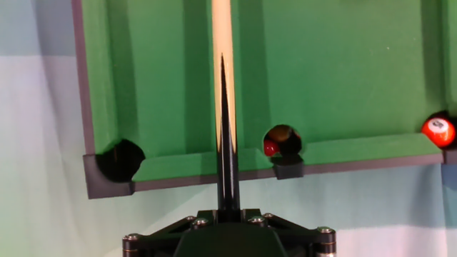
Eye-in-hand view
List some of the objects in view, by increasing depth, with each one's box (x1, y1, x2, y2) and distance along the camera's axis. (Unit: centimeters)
1. red billiard ball: [421, 118, 456, 148], 28.4 cm
2. green pool table: [73, 0, 457, 198], 29.4 cm
3. red billiard ball: [263, 140, 279, 157], 32.2 cm

